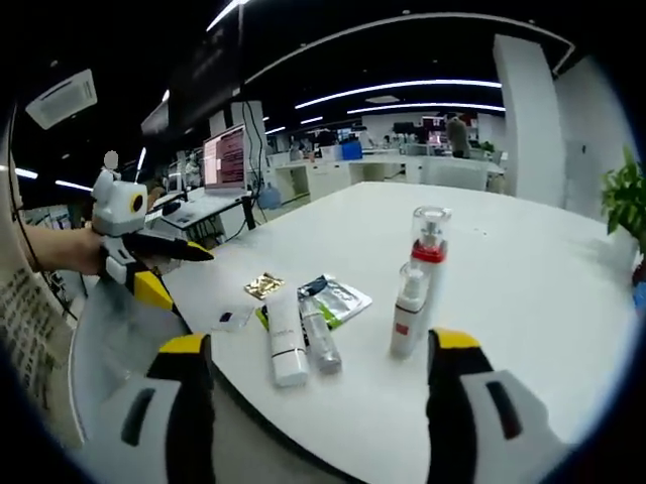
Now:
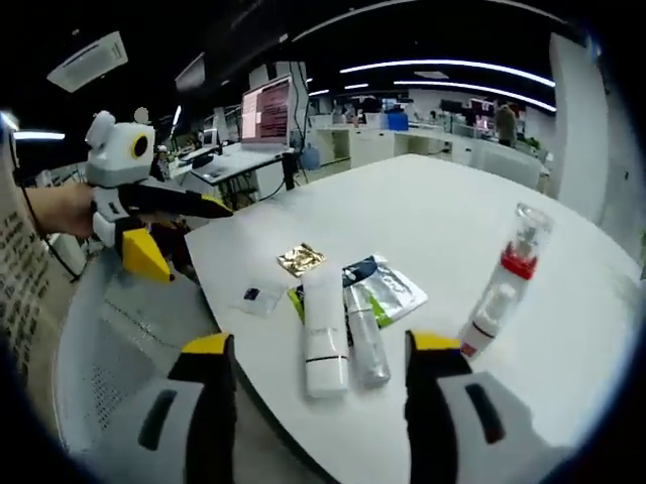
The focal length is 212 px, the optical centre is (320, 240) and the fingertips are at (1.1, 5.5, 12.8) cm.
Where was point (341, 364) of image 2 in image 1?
[298, 354]
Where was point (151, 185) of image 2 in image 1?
[146, 233]
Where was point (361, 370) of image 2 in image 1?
[315, 357]
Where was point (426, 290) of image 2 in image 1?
[371, 295]
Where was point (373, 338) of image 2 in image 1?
[322, 333]
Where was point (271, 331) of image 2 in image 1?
[243, 342]
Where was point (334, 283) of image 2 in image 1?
[291, 299]
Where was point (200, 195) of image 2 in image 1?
[186, 242]
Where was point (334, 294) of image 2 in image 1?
[290, 306]
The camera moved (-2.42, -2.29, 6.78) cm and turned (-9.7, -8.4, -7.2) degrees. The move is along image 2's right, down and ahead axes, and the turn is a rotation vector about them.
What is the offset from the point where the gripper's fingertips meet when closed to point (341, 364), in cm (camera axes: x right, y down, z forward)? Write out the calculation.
Match in image 1: (298, 354)
Lens distortion: significant, but it mostly cancels in the depth
Without the rotation = (298, 354) rotated by (9.7, 8.4, 7.2) degrees = (319, 309)
Parallax in y = 309 - 364 = -55 px
Pixels from centre = 309 - 240 = 69 px
Depth = (focal length * move down - pixels from centre * move ahead) / parallax = (212 * (-2.29) - 69 * 6.78) / (-55) = (-485.48 - 467.82) / (-55) = -953.3 / (-55) = 17.3 cm
Right of the camera ~ 2.0 cm
Down from the camera ~ 11.7 cm
Offset = (right, down, depth) - fingertips = (2.0, 11.7, 17.3) - (1.1, 5.5, 12.8) = (0.9, 6.2, 4.5) cm
Is that point where the fingertips would close? no
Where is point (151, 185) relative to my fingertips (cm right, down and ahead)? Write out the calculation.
Match in image 1: (146, 233)
Lens distortion: too large to triangulate
Depth ~ 17.6 cm
Right of the camera ~ -18.8 cm
Down from the camera ~ -6.2 cm
Offset = (right, down, depth) - fingertips = (-18.8, -6.2, 17.6) - (1.1, 5.5, 12.8) = (-19.9, -11.7, 4.8) cm
Is that point where the fingertips would close? no
